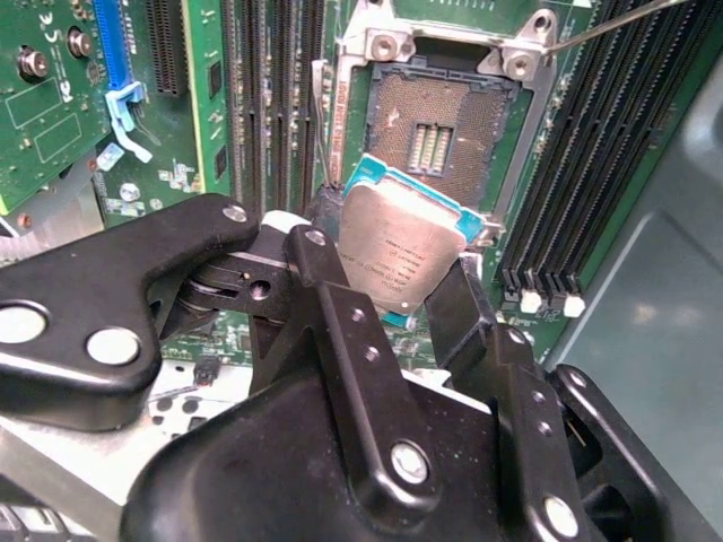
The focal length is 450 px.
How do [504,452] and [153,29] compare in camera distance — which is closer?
[504,452]

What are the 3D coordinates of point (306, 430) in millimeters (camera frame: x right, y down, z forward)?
(-8, 24, 66)

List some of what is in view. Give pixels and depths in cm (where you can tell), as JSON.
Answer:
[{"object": "thin wire lever", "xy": [616, 23]}, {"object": "cpu", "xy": [398, 252], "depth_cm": 14.0}]

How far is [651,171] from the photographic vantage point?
17.7 centimetres

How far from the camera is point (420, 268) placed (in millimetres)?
143

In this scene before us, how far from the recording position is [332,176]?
180mm

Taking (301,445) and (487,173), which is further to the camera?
(487,173)

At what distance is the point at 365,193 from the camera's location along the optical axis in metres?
0.131

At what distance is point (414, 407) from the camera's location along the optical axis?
71mm

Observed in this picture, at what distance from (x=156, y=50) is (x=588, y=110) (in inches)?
5.99

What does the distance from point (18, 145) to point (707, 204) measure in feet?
0.690

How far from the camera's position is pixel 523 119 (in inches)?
6.51

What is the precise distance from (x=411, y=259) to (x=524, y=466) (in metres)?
0.077

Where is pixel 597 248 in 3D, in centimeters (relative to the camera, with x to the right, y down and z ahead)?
(10.7, -0.9, 20.0)

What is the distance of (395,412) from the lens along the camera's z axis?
0.225 ft

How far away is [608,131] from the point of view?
0.540 feet

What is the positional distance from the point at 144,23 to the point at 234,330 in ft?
0.478
